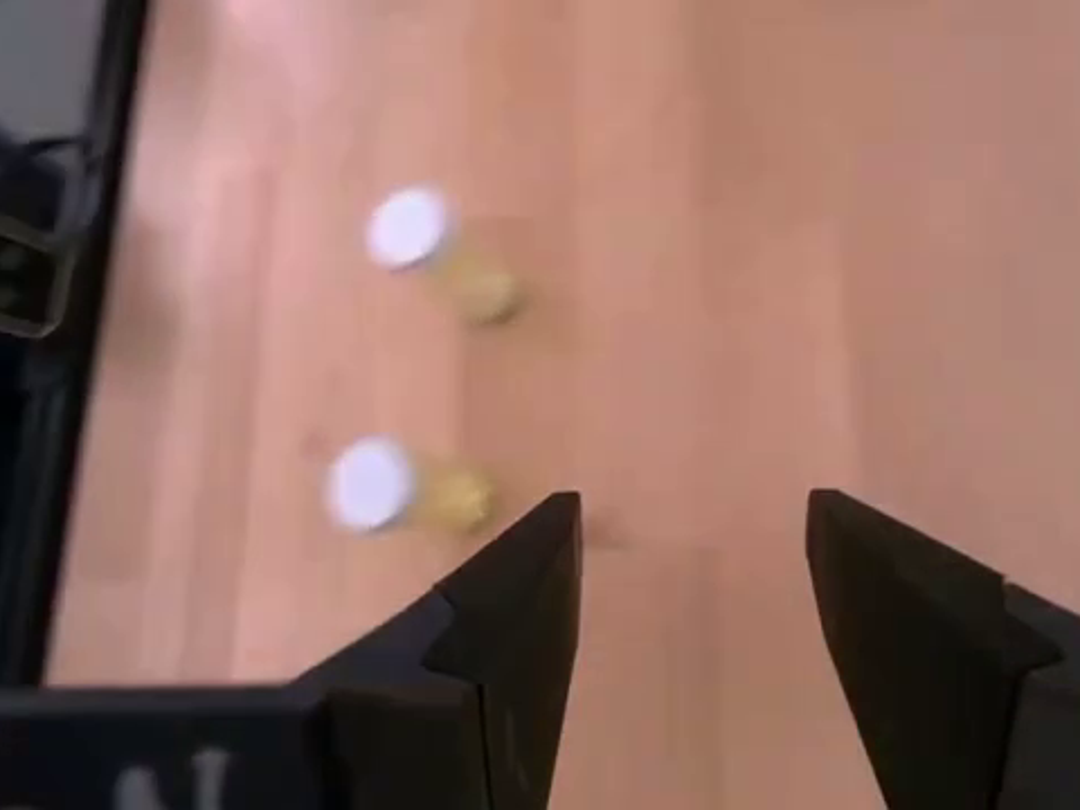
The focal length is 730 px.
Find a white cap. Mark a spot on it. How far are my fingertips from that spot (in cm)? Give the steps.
Where the fingertips would meet: pixel (711, 531), depth ~ 10.9 cm
White cap: pixel (374, 471), depth ~ 20.0 cm
Forward = object depth - fingertip depth = 20.0 - 10.9 = 9.1 cm
Right of the fingertips ~ -8.4 cm
Down from the fingertips ~ -0.1 cm
Straight-line distance = sqrt(forward**2 + right**2 + down**2) = sqrt(9.1**2 + (-8.4)**2 + (-0.1)**2) = 12.4 cm
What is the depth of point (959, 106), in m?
0.239
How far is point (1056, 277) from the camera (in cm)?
21.9
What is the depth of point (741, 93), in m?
0.262
